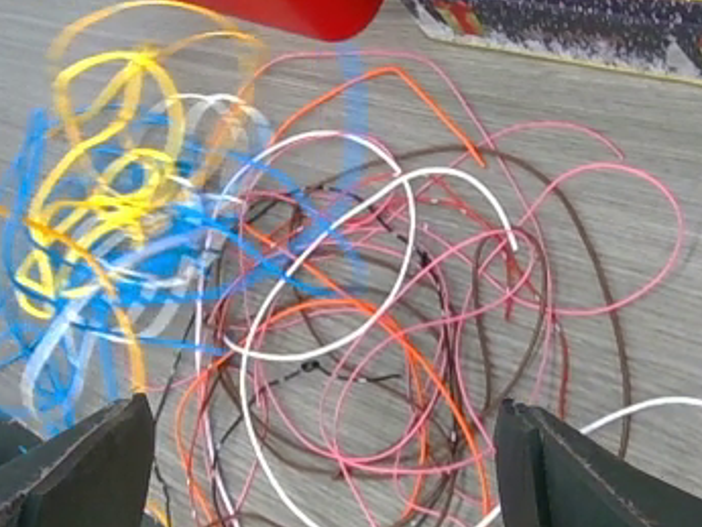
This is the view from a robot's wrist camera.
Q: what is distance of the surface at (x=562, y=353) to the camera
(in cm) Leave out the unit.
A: 29.9
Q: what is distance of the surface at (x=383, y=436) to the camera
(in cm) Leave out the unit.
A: 32.3
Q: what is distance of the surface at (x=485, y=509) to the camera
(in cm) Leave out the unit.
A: 28.5
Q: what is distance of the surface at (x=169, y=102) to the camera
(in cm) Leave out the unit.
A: 45.5
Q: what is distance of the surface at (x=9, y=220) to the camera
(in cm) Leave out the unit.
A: 49.7
